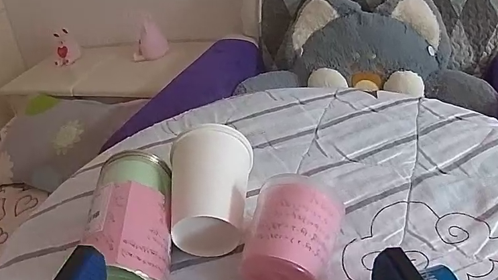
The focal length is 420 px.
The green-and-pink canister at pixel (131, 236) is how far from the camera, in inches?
Around 10.5 inches
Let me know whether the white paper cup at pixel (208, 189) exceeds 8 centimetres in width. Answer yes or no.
No
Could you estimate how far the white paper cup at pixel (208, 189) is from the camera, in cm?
Around 30.7 centimetres
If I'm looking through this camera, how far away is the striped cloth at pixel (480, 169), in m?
Around 0.341 metres
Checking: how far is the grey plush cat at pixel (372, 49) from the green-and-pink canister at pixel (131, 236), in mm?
Around 781 millimetres
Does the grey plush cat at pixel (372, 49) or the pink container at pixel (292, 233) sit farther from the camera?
The grey plush cat
